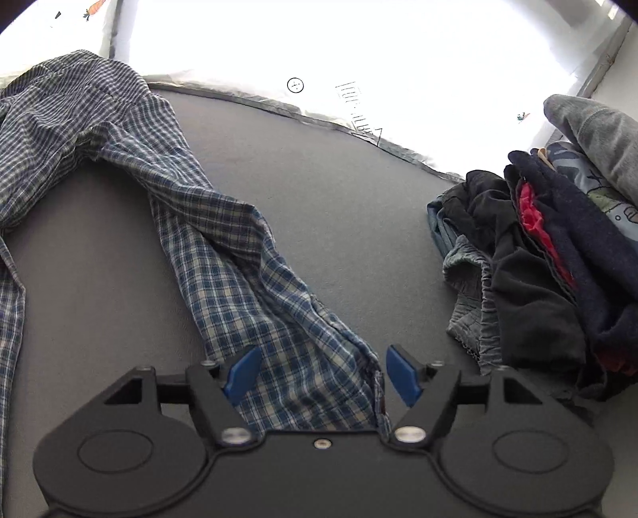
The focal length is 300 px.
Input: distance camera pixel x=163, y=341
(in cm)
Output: 18 cm, roughly.
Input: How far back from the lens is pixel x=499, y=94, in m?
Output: About 0.38 m from the camera.
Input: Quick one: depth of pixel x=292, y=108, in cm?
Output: 45 cm or so.
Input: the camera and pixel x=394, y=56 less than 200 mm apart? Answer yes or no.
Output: No.
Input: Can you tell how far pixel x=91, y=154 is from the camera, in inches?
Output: The depth is 9 in.
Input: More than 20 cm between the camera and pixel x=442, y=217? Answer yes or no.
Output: Yes.
